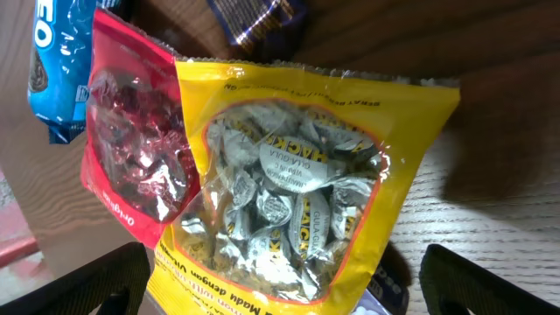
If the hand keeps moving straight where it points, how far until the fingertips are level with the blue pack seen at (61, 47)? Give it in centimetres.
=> 11.2 cm
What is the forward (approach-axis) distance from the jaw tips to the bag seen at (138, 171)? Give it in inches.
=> 2.6 in
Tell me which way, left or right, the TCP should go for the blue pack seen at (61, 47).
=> Left
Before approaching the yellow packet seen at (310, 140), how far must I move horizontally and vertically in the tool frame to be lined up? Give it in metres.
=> Right by 0.011 m and up by 0.034 m
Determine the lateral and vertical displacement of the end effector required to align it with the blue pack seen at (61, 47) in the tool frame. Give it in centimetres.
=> Left by 13.4 cm and up by 5.7 cm
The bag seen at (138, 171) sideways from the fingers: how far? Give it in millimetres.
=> Left by 78 mm
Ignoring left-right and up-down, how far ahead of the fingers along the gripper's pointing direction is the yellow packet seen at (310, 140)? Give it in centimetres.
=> 2.1 cm
